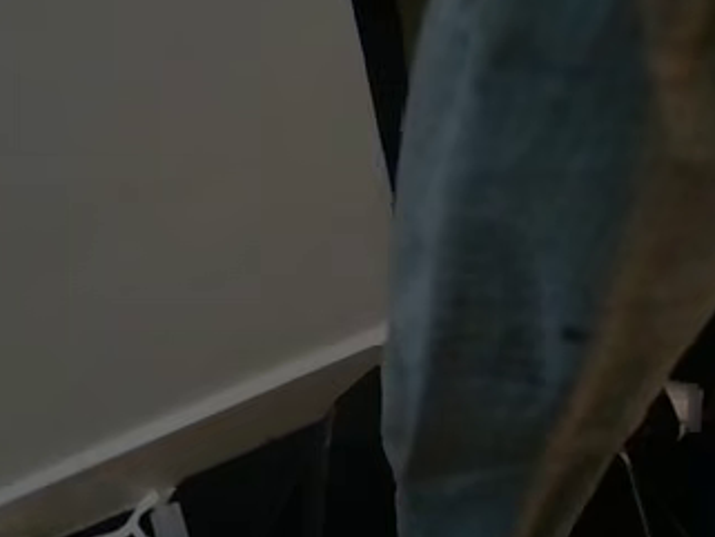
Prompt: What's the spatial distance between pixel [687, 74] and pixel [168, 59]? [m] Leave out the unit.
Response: 0.505

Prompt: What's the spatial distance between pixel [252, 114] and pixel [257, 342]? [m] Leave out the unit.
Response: 0.226

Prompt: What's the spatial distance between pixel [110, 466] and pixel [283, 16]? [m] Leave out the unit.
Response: 0.422

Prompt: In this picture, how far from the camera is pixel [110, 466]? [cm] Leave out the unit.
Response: 76.1

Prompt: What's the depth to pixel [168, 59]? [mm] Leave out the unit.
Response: 529

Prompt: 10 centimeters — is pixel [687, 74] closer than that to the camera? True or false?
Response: true

